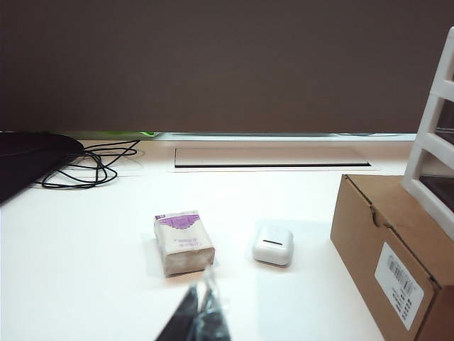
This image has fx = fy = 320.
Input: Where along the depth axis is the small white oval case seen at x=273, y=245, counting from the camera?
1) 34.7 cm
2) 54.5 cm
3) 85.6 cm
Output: 1
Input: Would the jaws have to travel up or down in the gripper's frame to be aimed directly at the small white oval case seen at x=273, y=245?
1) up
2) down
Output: 2
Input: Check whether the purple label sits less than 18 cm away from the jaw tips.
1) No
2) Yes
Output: 1
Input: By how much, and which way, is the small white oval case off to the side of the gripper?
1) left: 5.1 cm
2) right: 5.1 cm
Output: 2
